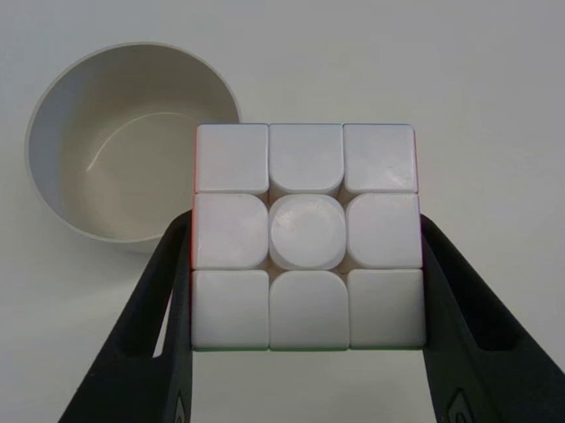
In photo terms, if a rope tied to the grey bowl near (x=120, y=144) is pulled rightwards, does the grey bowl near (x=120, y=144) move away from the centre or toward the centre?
toward the centre
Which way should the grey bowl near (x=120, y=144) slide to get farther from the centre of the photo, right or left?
left
